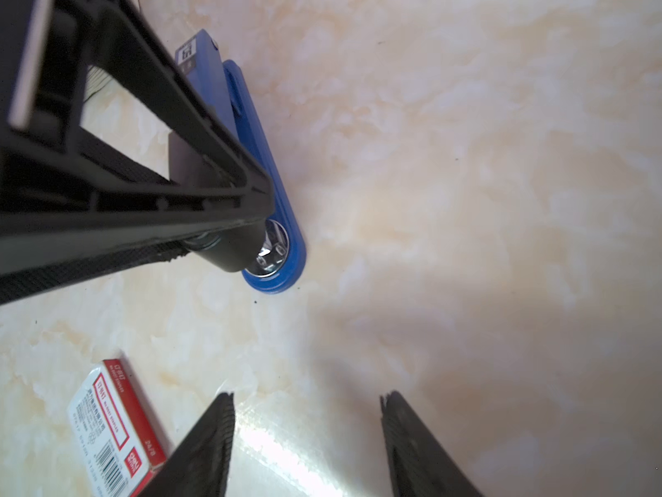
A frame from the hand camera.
camera depth of the box at (x=113, y=430): 14.3 cm
camera depth of the point at (x=228, y=145): 9.1 cm
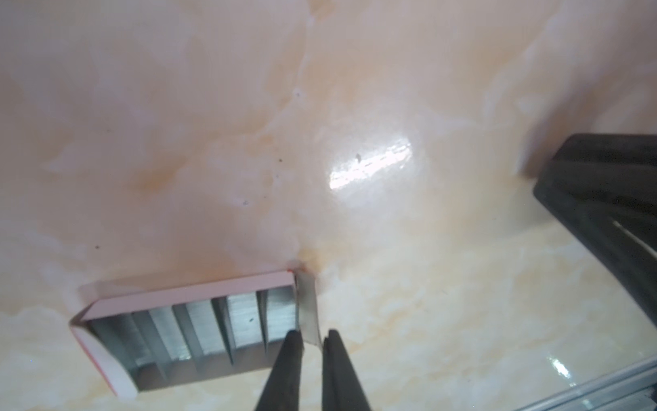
camera depth of the staples at (x=193, y=327): 10.1 cm
camera depth of the point at (x=221, y=184): 8.1 cm
